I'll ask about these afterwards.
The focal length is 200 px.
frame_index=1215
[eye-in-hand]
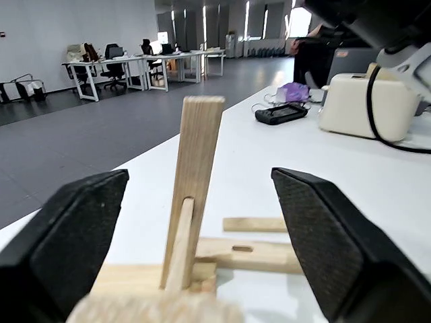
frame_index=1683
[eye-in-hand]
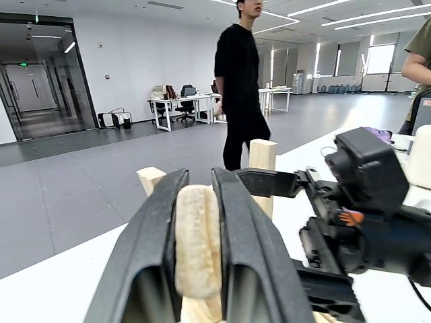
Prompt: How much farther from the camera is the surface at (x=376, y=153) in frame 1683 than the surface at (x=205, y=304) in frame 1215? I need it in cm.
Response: 8.1

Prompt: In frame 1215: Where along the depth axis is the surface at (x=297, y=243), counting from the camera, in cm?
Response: 7.5

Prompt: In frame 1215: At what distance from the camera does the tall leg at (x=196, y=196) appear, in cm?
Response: 14.8

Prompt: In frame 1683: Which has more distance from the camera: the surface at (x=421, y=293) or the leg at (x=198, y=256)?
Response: surface at (x=421, y=293)

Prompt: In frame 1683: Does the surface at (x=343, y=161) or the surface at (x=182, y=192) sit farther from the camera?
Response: surface at (x=343, y=161)

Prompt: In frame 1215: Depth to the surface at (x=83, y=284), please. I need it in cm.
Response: 6.6

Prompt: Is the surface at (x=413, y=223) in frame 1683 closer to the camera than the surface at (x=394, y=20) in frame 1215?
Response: No.

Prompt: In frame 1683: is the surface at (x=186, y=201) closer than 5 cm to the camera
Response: No.

